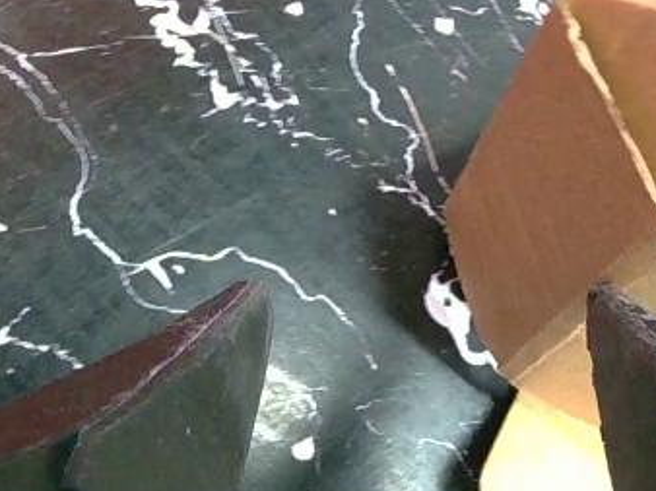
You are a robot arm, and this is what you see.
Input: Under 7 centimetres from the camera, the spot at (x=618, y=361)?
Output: no
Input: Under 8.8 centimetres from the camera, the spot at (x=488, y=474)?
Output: no
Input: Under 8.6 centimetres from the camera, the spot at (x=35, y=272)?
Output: no
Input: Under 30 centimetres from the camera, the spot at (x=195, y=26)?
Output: yes
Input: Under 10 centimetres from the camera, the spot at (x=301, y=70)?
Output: no
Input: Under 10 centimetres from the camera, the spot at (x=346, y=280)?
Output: no
